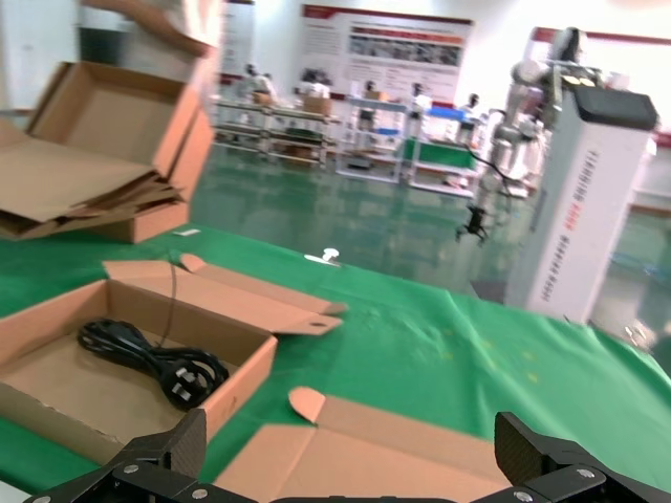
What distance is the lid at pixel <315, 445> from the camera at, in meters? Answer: 0.385
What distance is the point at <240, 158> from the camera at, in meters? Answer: 6.307
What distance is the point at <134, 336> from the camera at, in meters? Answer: 0.464
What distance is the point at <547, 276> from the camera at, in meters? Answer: 1.530
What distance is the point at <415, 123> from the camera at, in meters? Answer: 5.817
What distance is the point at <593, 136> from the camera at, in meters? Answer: 1.449
